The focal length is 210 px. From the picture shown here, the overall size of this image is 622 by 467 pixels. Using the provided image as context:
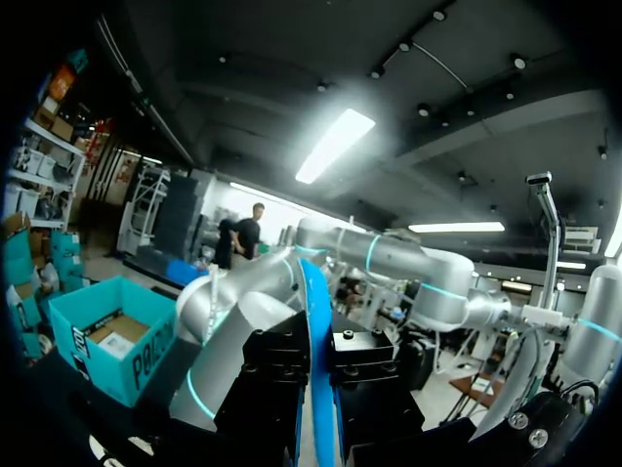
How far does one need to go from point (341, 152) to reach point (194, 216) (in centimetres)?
176.0

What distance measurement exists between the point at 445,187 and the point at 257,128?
3.65m

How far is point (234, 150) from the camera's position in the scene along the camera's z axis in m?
4.66

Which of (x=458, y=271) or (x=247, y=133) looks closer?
(x=458, y=271)

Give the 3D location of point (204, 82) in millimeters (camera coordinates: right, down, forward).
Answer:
(-1714, -2414, 2303)

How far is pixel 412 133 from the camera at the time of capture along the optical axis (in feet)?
7.72

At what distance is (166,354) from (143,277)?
88.4cm

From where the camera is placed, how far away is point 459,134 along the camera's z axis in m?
1.61

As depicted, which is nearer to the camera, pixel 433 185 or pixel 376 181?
pixel 433 185

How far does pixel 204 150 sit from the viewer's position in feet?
14.84

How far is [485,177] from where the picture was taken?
7.815ft

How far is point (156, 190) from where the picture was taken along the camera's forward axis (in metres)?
3.03

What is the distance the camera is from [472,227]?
2992 mm

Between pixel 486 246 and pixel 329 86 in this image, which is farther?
pixel 486 246

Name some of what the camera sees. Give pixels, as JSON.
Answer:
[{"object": "insole", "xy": [317, 320]}]

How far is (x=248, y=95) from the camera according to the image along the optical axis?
8.311 feet

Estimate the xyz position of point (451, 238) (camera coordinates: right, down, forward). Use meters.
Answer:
(3.874, 0.122, 4.755)

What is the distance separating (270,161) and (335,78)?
3.02 metres
